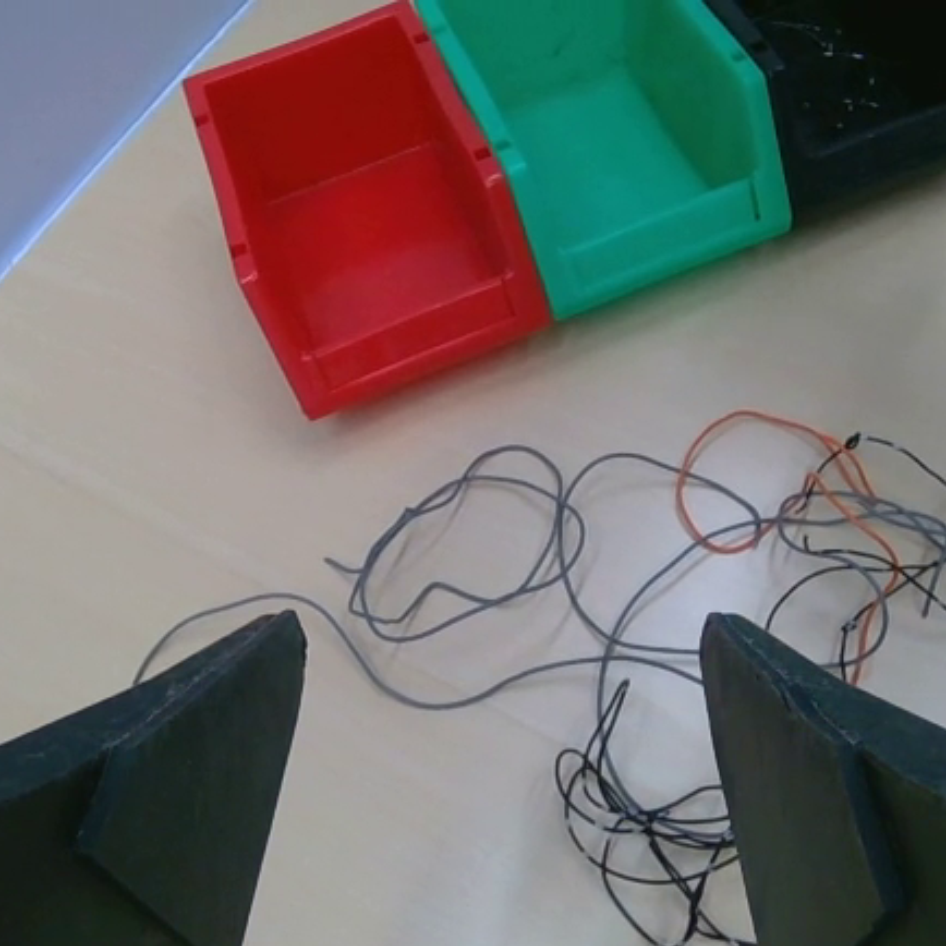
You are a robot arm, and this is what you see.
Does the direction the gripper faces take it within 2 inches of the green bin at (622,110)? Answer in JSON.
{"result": false}

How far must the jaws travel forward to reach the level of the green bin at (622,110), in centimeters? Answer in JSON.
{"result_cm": 39.8}

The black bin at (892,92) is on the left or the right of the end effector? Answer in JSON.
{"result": "right"}

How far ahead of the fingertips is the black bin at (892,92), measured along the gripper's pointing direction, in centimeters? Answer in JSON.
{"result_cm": 38.4}

